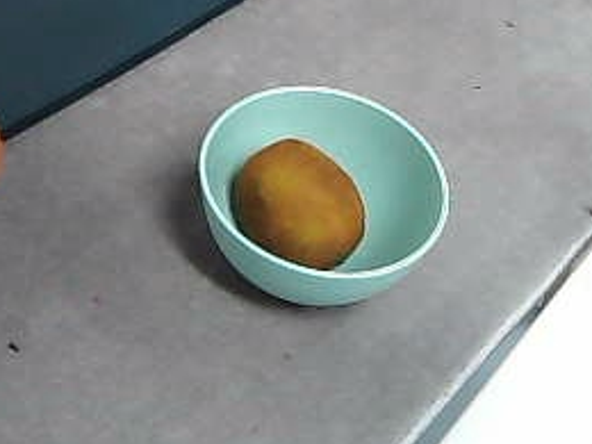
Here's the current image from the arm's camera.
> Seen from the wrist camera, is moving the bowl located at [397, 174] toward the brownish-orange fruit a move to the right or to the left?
left
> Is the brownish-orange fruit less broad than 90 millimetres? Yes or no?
yes
